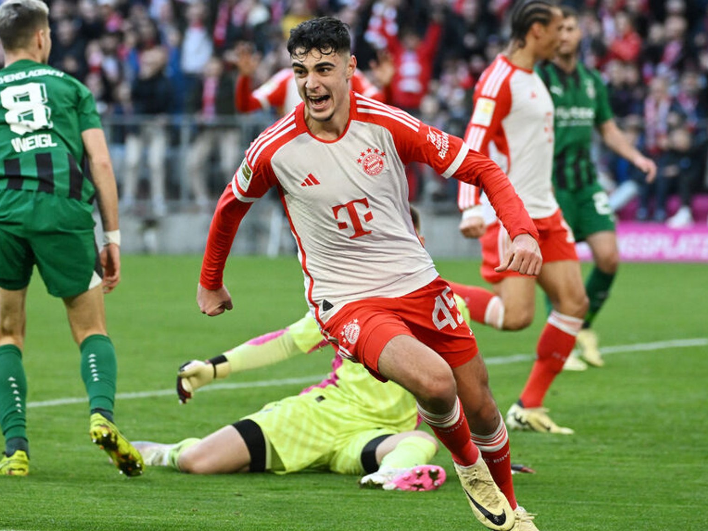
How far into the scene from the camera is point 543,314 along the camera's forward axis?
30.6m

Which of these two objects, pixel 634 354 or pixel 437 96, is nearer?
pixel 634 354

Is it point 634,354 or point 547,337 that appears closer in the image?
point 547,337

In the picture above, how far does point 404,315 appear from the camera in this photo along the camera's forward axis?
1125 cm

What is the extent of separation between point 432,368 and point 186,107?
124 feet

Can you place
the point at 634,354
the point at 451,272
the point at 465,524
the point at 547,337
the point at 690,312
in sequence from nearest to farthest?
the point at 465,524, the point at 547,337, the point at 634,354, the point at 690,312, the point at 451,272

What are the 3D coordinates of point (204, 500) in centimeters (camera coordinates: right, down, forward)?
(-66, 103, 1267)

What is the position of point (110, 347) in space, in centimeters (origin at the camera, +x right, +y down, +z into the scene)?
(-119, 40, 1406)

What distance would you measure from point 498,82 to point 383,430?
11.2ft

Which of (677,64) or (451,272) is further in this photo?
(677,64)

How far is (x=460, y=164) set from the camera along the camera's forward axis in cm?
1129

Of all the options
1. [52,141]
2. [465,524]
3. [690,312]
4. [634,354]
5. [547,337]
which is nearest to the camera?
[465,524]

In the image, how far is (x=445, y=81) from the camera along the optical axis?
156 ft

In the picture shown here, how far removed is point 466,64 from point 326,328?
120 feet

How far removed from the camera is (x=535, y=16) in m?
17.0

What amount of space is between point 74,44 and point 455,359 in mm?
38980

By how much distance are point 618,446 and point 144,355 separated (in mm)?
8192

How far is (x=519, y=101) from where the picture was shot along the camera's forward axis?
17.2 meters

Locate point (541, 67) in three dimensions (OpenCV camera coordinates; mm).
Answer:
(1278, -1353, 19686)

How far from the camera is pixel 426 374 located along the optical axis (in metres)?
10.6

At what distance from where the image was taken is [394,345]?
10.8 m

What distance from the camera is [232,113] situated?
149 feet

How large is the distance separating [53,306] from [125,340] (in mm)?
5204
